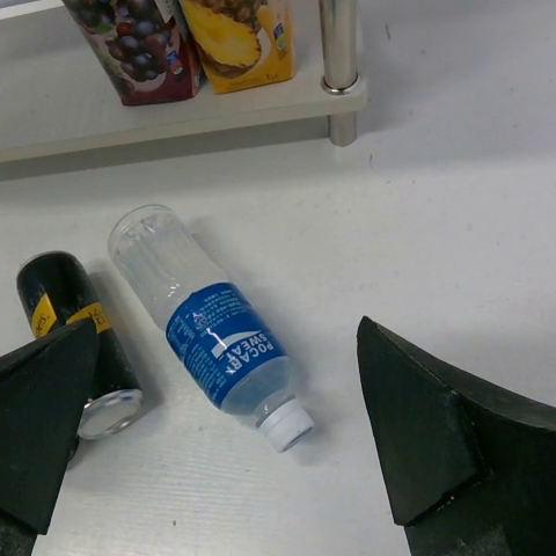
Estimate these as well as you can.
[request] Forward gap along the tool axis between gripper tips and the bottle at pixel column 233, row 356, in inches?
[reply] About 2.5 inches.
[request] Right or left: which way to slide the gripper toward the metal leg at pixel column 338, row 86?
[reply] Right.
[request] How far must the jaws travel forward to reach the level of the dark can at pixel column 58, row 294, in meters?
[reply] About 0.130 meters.
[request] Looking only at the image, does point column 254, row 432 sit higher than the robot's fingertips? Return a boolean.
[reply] False.
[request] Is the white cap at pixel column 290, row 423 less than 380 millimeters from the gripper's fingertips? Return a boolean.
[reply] True
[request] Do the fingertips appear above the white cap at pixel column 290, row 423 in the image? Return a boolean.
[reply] True.
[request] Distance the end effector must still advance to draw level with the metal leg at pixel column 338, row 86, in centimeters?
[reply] About 25.9 centimeters.
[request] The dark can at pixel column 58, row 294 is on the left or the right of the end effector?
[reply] Left.
